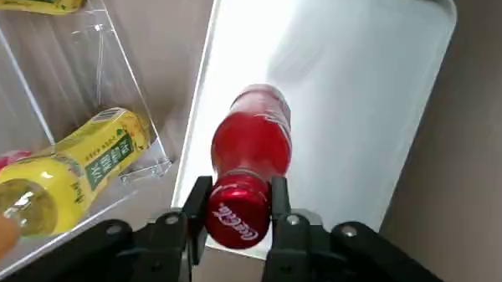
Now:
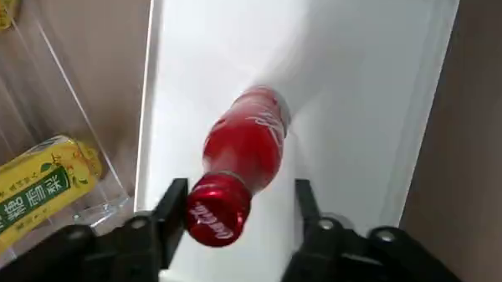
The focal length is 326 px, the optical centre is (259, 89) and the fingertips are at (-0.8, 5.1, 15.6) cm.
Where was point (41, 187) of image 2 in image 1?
[118, 148]
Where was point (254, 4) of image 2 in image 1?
[292, 11]
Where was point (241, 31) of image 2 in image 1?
[280, 32]
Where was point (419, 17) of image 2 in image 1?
[423, 34]
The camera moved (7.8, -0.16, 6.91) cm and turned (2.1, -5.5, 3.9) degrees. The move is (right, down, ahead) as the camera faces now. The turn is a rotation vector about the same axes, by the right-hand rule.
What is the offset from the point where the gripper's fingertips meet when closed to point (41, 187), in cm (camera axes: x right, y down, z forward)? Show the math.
Same point in image 1: (118, 148)
Lens distortion: small
With the camera's turn undone = (118, 148) rotated by (-2.1, 5.5, -3.9) degrees = (157, 166)
Shift in x = 157 - 41 = 116 px
Pixels from centre = 157 - 259 = -102 px
Depth = (focal length * move right - pixels from centre * move ahead) / shift = (326 * 7.8 - (-102) * 6.91) / 116 = (2542.8 - (-704.82)) / 116 = 3247.62 / 116 = 28.0 cm
Right of the camera ~ -19.1 cm
Down from the camera ~ 8.5 cm
From the fingertips = (right, down, depth) - fingertips = (-19.1, 8.5, 28.0) - (-0.8, 5.1, 15.6) = (-18.3, 3.4, 12.4) cm
If I closed now, would that point be between the fingertips? no
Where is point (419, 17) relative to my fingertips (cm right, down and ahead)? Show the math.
Same point in image 1: (423, 34)
Lens distortion: small
With the camera's turn undone = (423, 34) rotated by (-2.1, 5.5, -3.9) degrees = (459, 31)
Shift in x = 459 - 419 = 40 px
Pixels from centre = 459 - 259 = 200 px
Depth = (focal length * move right - pixels from centre * move ahead) / shift = (326 * 7.8 - 200 * 6.91) / 40 = (2542.8 - 1382) / 40 = 1160.8 / 40 = 29.0 cm
Right of the camera = (x - centre x) * depth / focal length = (419 - 259) * 29.0 / 326 = 14.2 cm
Down from the camera = (y - centre y) * depth / focal length = (17 - 89) * 29.0 / 326 = -6.4 cm
From the fingertips = (right, down, depth) - fingertips = (14.2, -6.4, 29.0) - (-0.8, 5.1, 15.6) = (15.0, -11.5, 13.4) cm
If I closed now, would that point be between the fingertips? no
